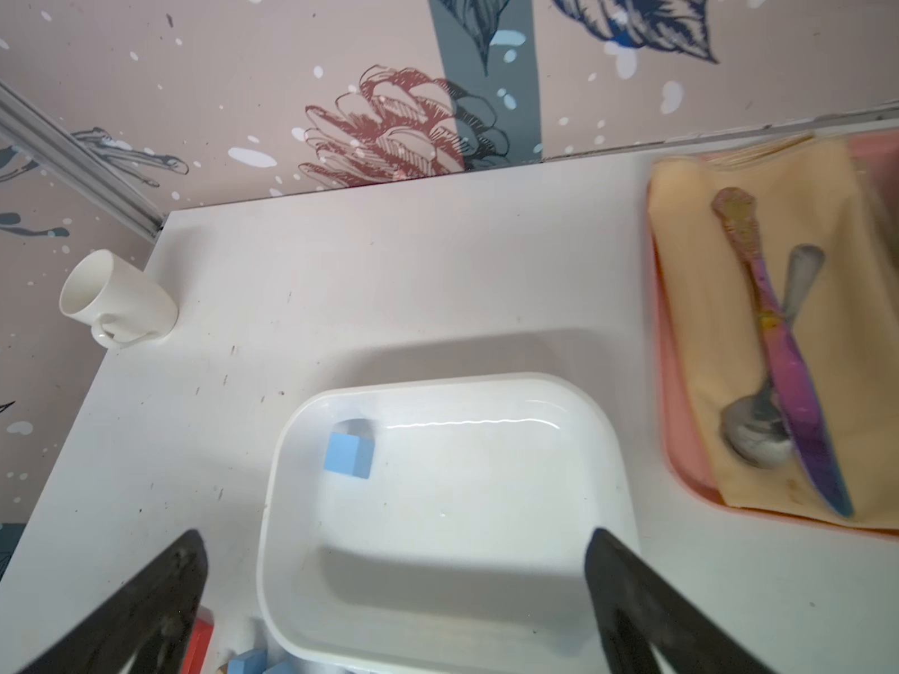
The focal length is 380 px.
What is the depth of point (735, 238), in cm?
29.2
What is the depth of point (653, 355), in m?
0.29
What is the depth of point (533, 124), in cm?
39.8
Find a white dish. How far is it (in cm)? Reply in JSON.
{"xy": [419, 567], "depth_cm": 29.2}
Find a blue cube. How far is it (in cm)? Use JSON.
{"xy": [348, 459], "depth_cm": 31.3}
